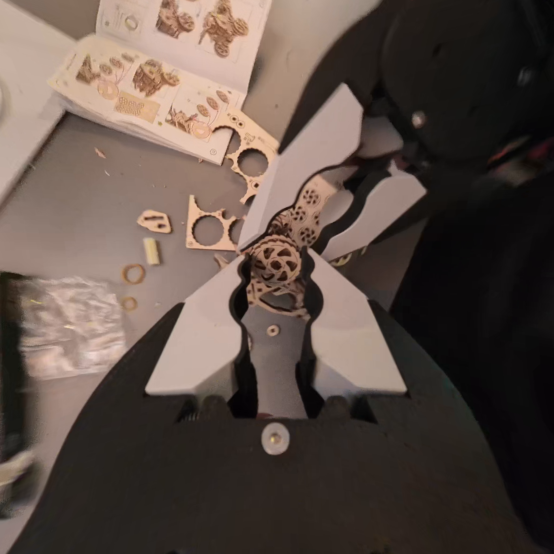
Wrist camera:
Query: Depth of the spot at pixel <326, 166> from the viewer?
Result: From the lens, the spot at pixel <326, 166> is about 11.9 centimeters away.
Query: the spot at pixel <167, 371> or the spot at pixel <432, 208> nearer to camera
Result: Of the spot at pixel <167, 371> and the spot at pixel <432, 208>, the one in front from the camera's view is the spot at pixel <167, 371>.
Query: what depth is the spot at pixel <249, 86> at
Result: The spot at pixel <249, 86> sits 25.8 centimeters from the camera.
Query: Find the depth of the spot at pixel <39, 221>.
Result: The camera sees the spot at pixel <39, 221> at a depth of 22.3 centimeters.
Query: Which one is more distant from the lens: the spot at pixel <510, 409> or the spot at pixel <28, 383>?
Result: Between the spot at pixel <510, 409> and the spot at pixel <28, 383>, the object deeper in the scene is the spot at pixel <28, 383>.
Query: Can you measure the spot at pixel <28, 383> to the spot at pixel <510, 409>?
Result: From the spot at pixel <28, 383> to the spot at pixel <510, 409> it is 38.4 centimeters.
